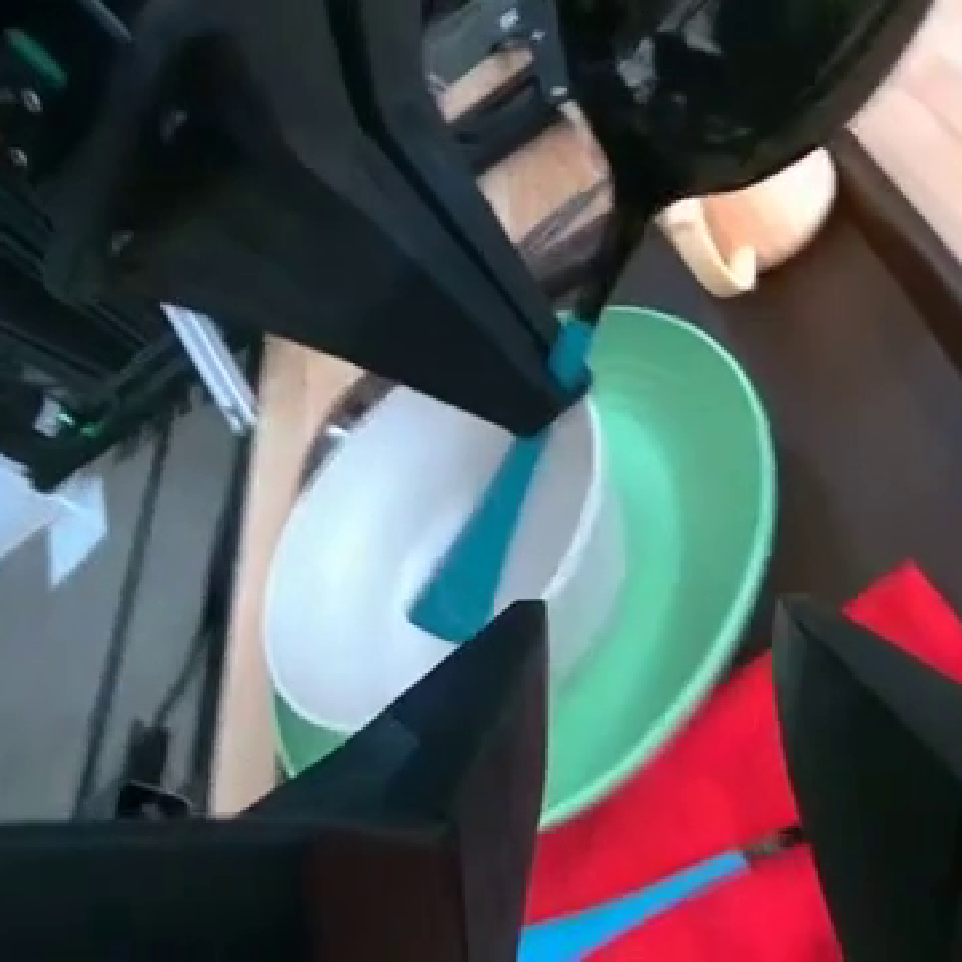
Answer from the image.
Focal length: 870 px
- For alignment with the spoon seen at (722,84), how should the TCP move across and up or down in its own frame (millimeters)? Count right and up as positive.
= [6, 64]
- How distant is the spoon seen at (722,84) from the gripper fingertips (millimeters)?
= 65
